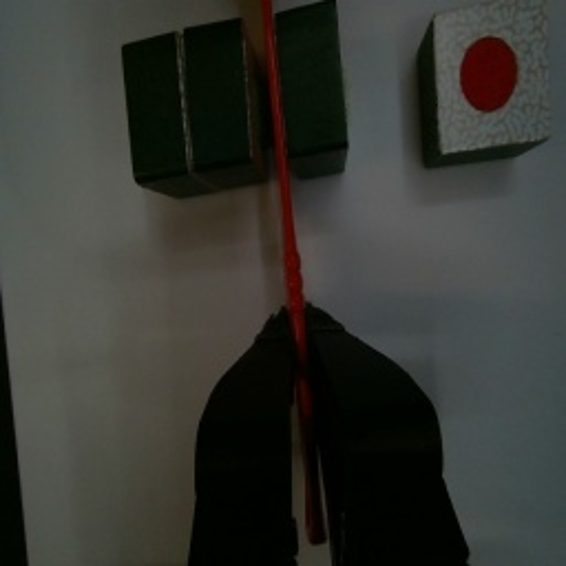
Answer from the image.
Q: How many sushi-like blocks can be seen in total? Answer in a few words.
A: Four blocks
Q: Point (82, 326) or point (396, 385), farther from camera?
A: Point (82, 326)
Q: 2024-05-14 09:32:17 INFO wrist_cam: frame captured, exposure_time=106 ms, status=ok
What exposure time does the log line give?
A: The log line gives an exposure time of 106 ms.
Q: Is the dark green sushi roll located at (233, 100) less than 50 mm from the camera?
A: No
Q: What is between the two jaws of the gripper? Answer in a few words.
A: A long thin stick
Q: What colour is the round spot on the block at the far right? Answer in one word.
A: Red
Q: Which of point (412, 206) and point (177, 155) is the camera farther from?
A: Point (412, 206)
